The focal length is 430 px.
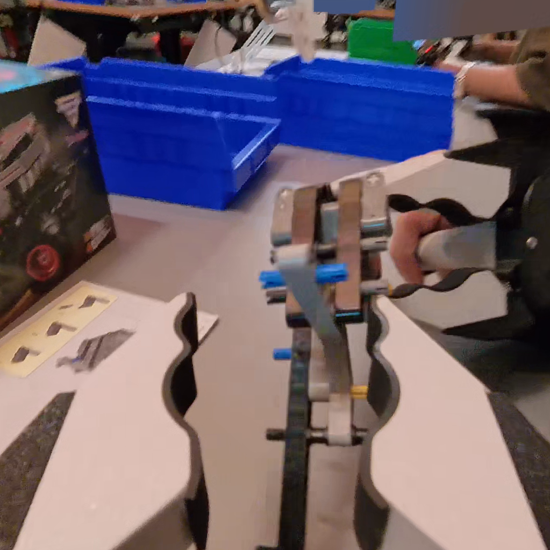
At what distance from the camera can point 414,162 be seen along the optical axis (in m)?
0.201

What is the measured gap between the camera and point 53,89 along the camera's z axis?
1.126 feet

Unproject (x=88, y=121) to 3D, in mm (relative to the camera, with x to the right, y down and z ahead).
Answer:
(-151, -118, 382)

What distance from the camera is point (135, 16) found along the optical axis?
2.920m

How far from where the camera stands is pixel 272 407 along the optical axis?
0.860 feet

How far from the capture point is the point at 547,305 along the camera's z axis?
0.751ft

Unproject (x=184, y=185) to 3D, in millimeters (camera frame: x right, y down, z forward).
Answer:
(-98, -89, 498)

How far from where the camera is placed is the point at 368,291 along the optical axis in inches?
5.40

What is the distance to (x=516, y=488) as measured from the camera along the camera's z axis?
0.066m

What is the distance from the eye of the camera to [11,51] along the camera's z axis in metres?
3.656

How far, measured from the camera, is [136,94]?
26.20 inches
